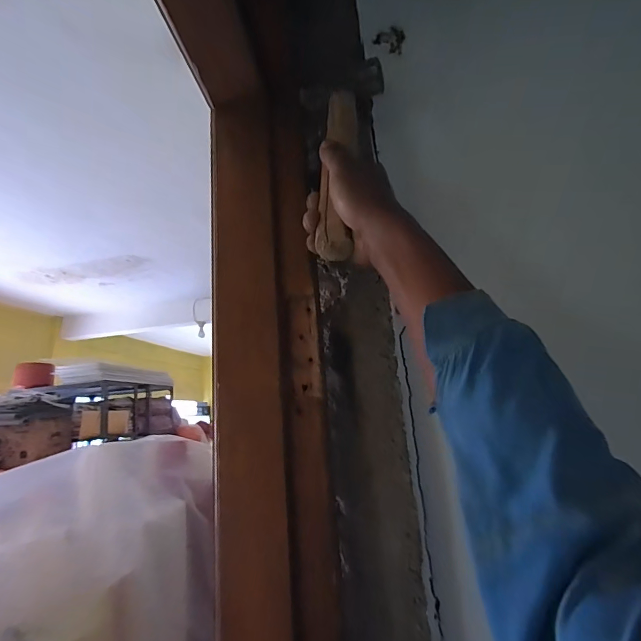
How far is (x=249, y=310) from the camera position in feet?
1.296

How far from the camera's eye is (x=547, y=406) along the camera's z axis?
0.744 ft

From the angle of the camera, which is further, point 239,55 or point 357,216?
point 239,55

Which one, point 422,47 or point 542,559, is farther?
point 422,47

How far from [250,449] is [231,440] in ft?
0.065

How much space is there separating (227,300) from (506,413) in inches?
10.84

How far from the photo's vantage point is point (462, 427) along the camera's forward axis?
25.7cm

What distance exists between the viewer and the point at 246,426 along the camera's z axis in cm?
37.2

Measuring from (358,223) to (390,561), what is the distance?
1.052ft

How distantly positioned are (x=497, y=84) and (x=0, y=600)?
1959 millimetres

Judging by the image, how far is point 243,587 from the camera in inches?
12.94

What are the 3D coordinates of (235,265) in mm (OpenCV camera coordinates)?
(-87, -56, 408)

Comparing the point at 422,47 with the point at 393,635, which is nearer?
the point at 393,635

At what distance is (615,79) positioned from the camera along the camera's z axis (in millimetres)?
475

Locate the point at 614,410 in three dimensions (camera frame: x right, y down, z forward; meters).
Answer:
(0.331, 0.101, 0.441)

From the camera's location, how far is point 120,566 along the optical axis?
146.3 centimetres

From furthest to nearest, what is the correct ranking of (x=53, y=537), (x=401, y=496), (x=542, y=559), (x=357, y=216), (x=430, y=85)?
(x=53, y=537), (x=430, y=85), (x=401, y=496), (x=357, y=216), (x=542, y=559)

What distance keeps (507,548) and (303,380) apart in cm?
22.0

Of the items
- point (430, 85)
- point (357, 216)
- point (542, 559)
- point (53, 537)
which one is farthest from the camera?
point (53, 537)

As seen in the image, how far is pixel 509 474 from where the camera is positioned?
8.95 inches

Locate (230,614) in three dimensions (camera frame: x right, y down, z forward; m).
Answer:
(-0.074, 0.242, 0.323)

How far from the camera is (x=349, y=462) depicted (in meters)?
0.405

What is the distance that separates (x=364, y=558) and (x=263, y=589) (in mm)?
107
